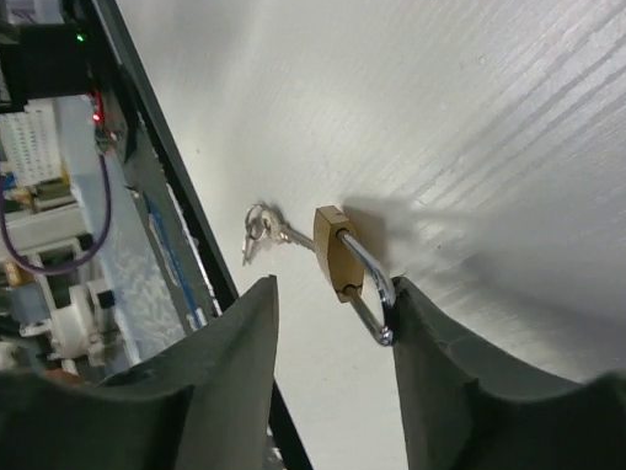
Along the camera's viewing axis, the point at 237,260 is 0.299 metres out.
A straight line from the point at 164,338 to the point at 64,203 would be 3.857 metres long.
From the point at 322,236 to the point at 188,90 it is 0.166 metres.
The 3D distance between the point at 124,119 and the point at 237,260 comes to 0.189 metres.
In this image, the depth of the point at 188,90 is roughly 0.293 metres.
